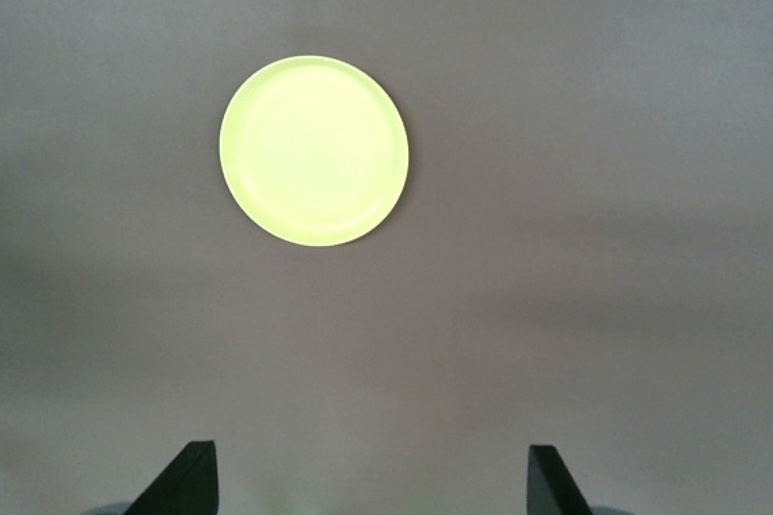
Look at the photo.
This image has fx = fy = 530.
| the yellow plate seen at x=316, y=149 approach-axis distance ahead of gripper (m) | 0.382 |
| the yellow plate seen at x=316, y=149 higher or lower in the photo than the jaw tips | higher |
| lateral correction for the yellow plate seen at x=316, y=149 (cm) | left by 8.2 |
